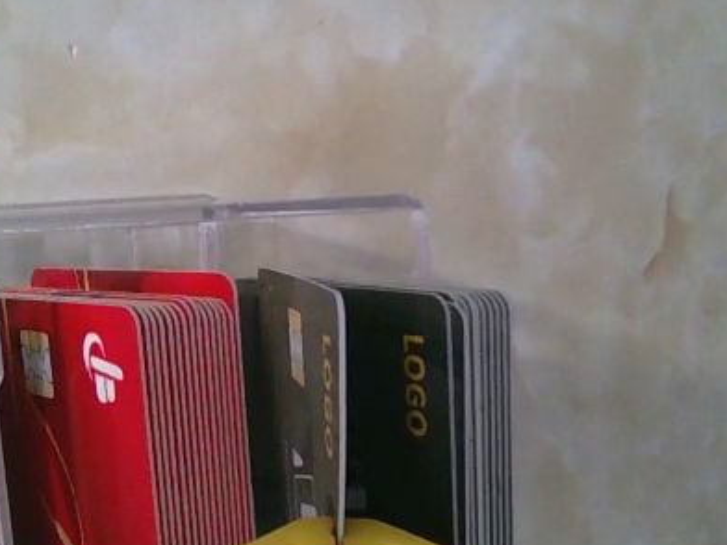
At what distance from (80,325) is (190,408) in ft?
0.069

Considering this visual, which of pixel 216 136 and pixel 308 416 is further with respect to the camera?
pixel 216 136

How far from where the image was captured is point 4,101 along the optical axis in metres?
0.149

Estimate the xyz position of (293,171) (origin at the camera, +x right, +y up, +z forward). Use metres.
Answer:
(-0.017, 0.024, 0.174)

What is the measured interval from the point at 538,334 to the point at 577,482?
4.7 centimetres

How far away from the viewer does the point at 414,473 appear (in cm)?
10.4

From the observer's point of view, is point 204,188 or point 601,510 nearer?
point 204,188

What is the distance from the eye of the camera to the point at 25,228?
0.152 metres

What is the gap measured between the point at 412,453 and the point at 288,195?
86 mm

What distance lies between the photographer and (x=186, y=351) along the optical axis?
103 millimetres

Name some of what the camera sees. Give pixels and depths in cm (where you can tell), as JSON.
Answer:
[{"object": "clear stand", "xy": [108, 223]}, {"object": "dark credit card", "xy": [301, 390], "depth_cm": 10.3}]

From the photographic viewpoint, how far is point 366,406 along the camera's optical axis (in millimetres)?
110

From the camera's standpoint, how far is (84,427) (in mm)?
110

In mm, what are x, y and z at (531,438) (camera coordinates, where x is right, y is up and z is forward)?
(47, -47, 206)

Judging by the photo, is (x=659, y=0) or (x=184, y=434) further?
(x=659, y=0)

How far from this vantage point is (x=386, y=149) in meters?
0.183

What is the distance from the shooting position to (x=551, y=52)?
0.199 metres

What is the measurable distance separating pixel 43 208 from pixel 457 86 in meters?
0.105
